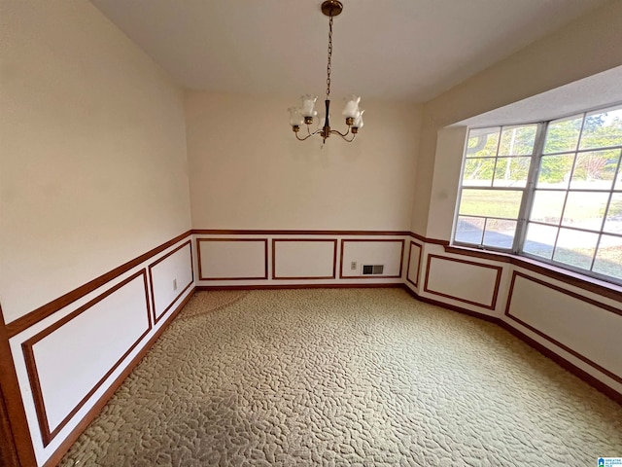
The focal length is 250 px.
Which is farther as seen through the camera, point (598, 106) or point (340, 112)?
point (340, 112)

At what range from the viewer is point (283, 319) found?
2.89 m

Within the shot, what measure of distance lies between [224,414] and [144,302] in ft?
4.01

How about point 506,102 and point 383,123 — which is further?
point 383,123

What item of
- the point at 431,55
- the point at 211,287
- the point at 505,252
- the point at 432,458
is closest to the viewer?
the point at 432,458

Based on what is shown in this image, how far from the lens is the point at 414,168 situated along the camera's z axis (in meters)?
3.53

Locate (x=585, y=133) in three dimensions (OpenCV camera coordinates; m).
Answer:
(2.49, -0.90, 2.31)

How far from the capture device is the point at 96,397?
1699mm

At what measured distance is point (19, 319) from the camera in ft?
3.94

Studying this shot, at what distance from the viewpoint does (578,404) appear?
1.86m

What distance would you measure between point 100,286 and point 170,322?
3.98 ft

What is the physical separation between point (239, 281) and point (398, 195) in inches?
101

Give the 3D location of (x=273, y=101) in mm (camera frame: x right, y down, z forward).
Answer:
(-473, -1663, 3213)

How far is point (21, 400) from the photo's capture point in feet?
4.00

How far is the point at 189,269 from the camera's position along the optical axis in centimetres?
332

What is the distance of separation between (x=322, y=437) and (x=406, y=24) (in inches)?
110

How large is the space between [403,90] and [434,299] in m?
2.60

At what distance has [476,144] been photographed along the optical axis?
9.82 feet

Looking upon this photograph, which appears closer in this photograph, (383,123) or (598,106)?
(598,106)

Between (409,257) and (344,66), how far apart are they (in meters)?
2.60

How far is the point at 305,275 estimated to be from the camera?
12.2 ft

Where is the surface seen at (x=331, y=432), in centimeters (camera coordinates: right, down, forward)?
(13, 126, 162)

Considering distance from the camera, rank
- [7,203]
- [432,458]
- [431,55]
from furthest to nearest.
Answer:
1. [431,55]
2. [432,458]
3. [7,203]
